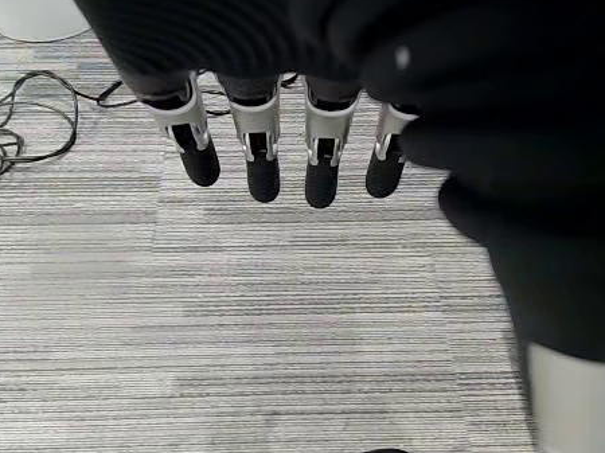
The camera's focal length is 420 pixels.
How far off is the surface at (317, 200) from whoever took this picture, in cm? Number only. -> 20.1
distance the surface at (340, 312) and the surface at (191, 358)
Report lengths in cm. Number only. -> 21.8
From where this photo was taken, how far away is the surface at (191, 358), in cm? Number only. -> 56.6
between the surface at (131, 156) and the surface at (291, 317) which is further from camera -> surface at (131, 156)
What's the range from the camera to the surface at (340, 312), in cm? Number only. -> 59.3
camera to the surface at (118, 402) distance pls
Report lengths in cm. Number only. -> 53.5
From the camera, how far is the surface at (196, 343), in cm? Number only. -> 57.6
